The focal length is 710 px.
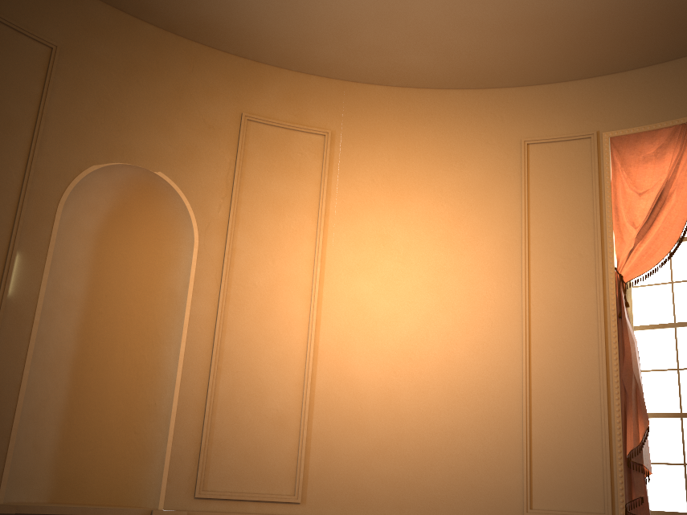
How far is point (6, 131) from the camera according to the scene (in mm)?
4502

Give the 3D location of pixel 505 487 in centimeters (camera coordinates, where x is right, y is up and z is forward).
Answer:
(110, -157, 479)

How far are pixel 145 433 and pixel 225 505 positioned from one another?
74 cm

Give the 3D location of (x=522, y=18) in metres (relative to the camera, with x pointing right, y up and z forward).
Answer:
(1.25, 1.66, 4.94)

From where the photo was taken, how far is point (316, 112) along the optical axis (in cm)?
573

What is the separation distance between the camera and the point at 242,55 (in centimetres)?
564

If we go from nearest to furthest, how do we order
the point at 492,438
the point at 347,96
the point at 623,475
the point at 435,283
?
1. the point at 623,475
2. the point at 492,438
3. the point at 435,283
4. the point at 347,96

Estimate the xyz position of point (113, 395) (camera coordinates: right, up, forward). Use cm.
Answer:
(-159, -96, 500)

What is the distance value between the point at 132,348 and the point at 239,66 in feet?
7.56

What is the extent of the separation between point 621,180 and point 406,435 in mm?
2435

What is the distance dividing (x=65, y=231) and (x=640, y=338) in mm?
4084

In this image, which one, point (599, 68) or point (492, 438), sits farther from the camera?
point (599, 68)

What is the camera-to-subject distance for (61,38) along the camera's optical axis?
4.88m

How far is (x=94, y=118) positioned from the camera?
493cm

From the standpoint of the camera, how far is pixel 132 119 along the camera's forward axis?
5.10 metres

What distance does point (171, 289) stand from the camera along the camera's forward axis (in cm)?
517

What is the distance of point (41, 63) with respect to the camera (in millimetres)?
4750

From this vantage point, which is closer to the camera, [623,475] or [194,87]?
[623,475]

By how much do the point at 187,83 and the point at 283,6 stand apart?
0.95 meters

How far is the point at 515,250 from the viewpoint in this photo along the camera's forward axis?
17.4 ft

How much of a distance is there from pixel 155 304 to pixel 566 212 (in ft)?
10.2

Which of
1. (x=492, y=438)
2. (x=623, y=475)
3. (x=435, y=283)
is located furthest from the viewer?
(x=435, y=283)

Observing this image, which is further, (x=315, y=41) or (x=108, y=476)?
(x=315, y=41)
